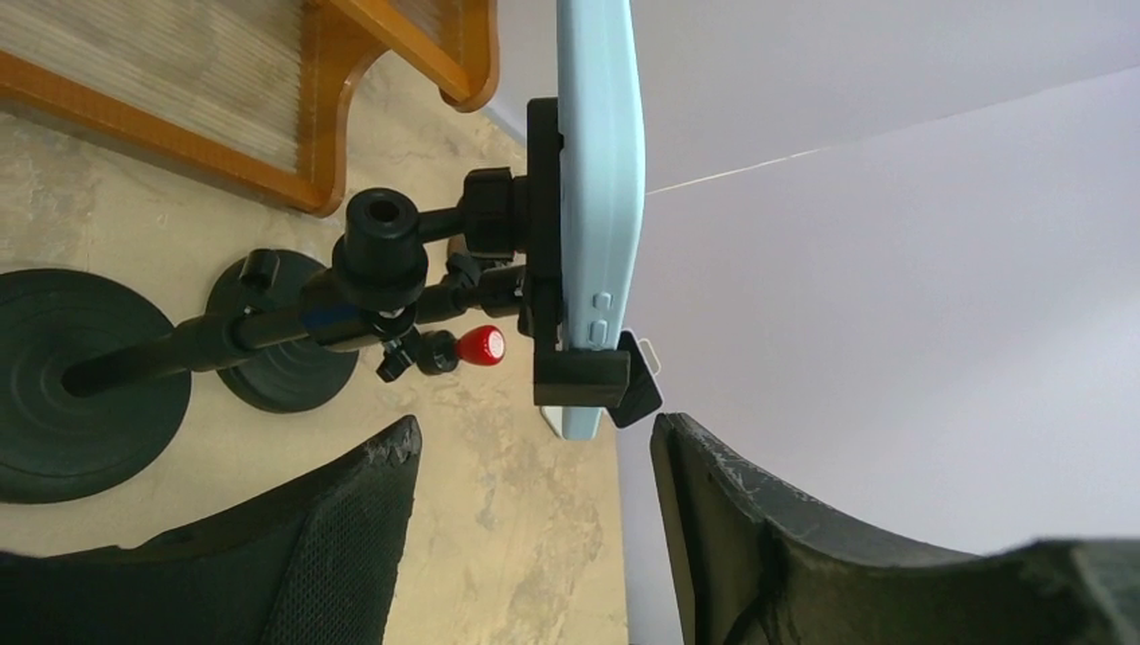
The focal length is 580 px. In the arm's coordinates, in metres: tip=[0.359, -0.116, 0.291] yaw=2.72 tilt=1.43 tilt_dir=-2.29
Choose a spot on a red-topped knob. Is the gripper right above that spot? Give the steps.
Red-topped knob: at (480, 348)
Where the gripper would land: (34, 489)
Offset right in the image ≈ 0.242 m
Offset up in the image ≈ 0.144 m
Image right, in the arm's axes = (cos(yaw), sin(yaw)) = (cos(2.72), sin(2.72)) = (-0.912, 0.409)
Image up, in the arm's axes = (-sin(yaw), cos(yaw)) = (-0.409, -0.912)
Move = offset right · image right + offset up · image up = 0.242 · (-0.912, 0.409) + 0.144 · (-0.409, -0.912) = (-0.280, -0.032) m
Goal = tip + move = (0.359, -0.116) + (-0.280, -0.032) = (0.079, -0.148) m
Length of the move = √((-0.280)² + (-0.032)²) = 0.282 m
Lined up (within 0.02 m)? 0.282 ≥ 0.02, so no
